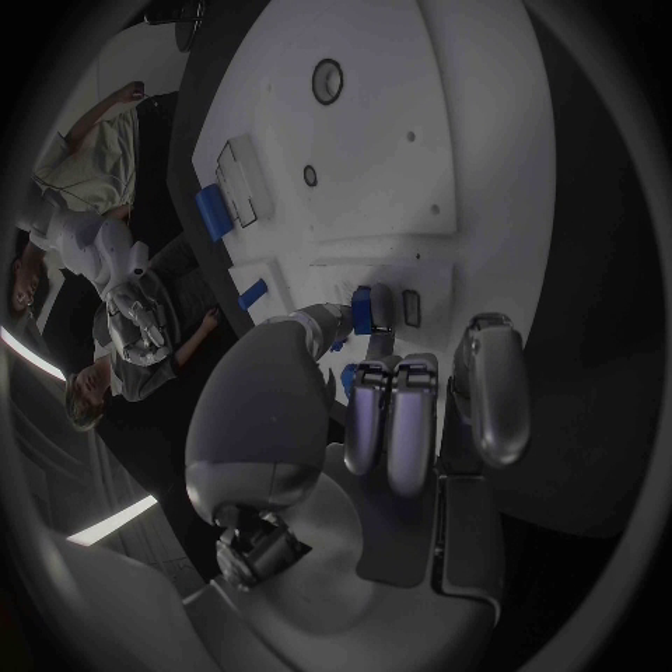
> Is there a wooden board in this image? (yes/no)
no
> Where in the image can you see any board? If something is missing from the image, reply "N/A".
[420, 140]
